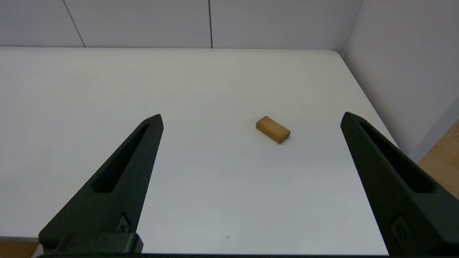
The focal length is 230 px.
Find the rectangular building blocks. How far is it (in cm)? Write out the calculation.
Location: (273, 130)
Edges: (259, 120), (286, 139)
Apparent size = sqrt((286 - 259)**2 + (139 - 120)**2) = 33 px
Actual size ~ 5.9 cm
Distance from the camera = focal length * actual size / apparent size = 230 * 5.9 / 33 = 41.1 cm
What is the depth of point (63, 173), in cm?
34.7
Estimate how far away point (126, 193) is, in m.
0.079
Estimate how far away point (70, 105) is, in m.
0.478
